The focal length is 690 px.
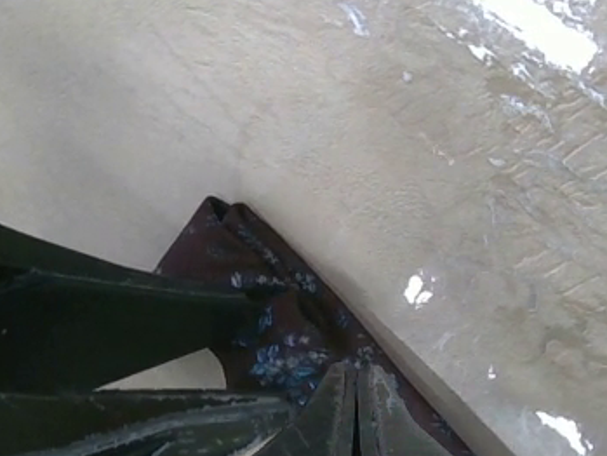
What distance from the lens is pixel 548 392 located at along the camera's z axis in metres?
0.185

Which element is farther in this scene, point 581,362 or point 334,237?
point 334,237

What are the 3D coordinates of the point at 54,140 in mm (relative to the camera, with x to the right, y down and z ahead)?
(-91, -32, 264)

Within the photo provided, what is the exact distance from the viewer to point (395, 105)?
202mm

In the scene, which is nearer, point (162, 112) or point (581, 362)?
point (581, 362)

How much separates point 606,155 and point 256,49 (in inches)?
4.35

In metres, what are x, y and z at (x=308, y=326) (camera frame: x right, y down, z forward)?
(0.002, 0.030, 0.205)

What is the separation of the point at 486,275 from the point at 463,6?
0.245 feet

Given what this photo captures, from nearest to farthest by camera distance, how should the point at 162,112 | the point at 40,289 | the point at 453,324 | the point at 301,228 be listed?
the point at 40,289
the point at 453,324
the point at 301,228
the point at 162,112

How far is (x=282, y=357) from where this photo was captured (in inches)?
8.18

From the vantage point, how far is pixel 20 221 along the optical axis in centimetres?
27.5

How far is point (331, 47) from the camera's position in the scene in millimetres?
210

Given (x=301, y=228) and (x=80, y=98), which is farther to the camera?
(x=80, y=98)

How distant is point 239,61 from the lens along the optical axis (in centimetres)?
22.5

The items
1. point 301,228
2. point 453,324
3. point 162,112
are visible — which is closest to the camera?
point 453,324

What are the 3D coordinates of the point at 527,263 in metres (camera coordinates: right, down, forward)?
(0.063, 0.010, 0.186)

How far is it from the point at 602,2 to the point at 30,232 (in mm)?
215

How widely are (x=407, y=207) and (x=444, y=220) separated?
0.038 ft

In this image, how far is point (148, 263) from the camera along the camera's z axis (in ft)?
0.814

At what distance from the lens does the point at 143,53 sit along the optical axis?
0.795ft

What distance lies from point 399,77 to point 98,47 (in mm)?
112

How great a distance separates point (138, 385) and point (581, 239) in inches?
6.40

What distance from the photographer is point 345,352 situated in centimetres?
20.2
